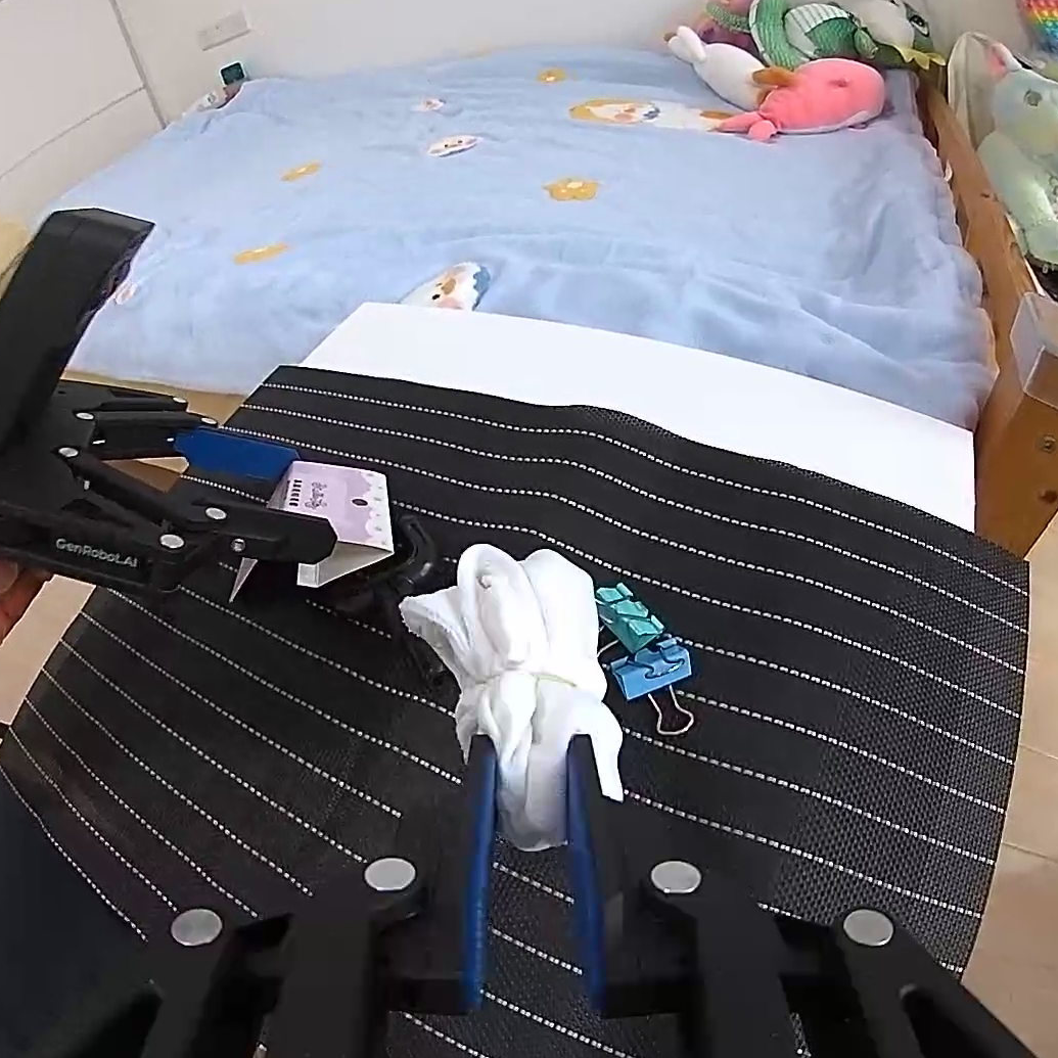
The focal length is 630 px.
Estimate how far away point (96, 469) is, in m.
0.17
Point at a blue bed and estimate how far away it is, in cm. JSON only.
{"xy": [525, 205], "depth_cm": 60.1}
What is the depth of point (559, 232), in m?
0.53
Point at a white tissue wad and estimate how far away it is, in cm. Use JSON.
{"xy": [525, 625], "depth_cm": 13.6}
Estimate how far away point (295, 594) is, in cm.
26.6
